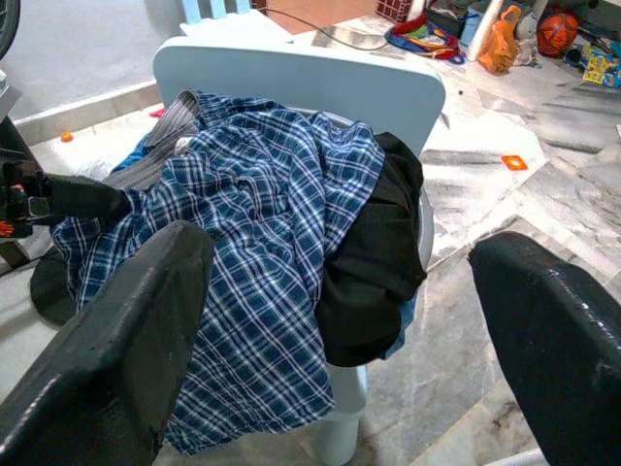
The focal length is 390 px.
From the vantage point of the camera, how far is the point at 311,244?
29.2 cm

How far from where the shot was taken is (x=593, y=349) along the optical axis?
0.061 meters

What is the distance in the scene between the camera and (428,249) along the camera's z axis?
360 millimetres

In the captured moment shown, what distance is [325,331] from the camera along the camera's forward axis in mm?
282

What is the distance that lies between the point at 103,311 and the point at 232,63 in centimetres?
47.3

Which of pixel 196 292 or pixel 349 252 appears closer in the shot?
pixel 196 292

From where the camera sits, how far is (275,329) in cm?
26.8

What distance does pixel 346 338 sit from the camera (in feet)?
0.922

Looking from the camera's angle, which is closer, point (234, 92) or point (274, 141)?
point (274, 141)

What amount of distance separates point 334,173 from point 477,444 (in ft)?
2.405

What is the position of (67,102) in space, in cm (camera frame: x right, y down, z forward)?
(-78.8, -41.6, 127.7)

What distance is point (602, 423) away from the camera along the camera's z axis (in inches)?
2.42

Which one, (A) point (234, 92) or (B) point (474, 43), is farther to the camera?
(B) point (474, 43)

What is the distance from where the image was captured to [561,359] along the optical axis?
68mm

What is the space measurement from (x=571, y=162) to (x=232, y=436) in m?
1.454

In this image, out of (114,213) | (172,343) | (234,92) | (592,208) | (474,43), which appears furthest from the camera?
(474,43)

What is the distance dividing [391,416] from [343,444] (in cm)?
16.9

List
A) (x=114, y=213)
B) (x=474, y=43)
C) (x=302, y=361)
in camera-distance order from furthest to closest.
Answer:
(x=474, y=43) → (x=114, y=213) → (x=302, y=361)

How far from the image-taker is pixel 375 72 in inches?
18.35

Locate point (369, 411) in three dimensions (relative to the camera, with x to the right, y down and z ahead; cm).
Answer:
(12.2, 37.1, 80.8)

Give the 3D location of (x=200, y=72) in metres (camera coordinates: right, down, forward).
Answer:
(-0.137, -0.197, 0.491)

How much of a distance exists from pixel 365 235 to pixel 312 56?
0.902ft

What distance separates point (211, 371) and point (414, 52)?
180.0 centimetres
